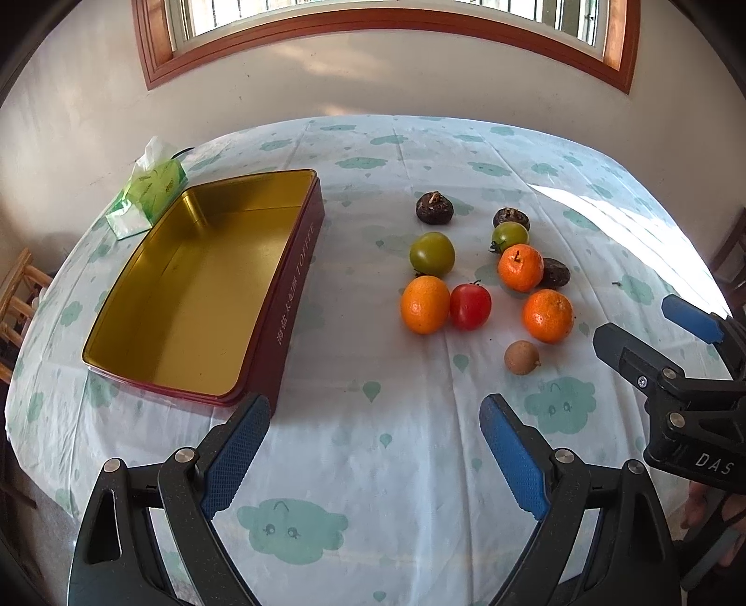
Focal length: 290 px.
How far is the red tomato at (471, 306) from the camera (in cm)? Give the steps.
Actual size ≈ 3.4 cm
Endpoints: (471, 283), (471, 331)
Size in the image = 331 − 283 = 48 px
Depth = focal length × actual size ÷ size in the image = 290 × 3.4 ÷ 48 = 20.5 cm
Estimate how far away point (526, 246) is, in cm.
20.7
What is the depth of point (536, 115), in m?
0.593
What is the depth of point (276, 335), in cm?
17.7
